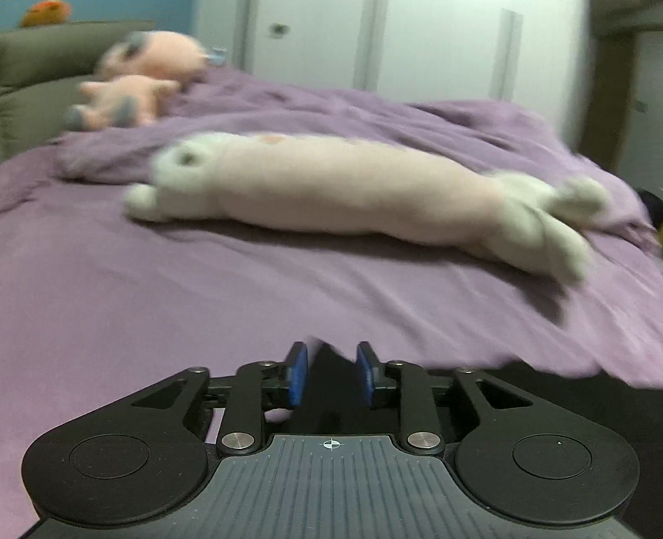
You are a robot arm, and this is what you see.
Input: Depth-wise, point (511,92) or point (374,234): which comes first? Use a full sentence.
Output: Depth-wise, of point (511,92) and point (374,234), the nearer is point (374,234).
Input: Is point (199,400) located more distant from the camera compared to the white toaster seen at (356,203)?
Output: I can't spot any white toaster.
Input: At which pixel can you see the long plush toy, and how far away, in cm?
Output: (350,192), 35cm
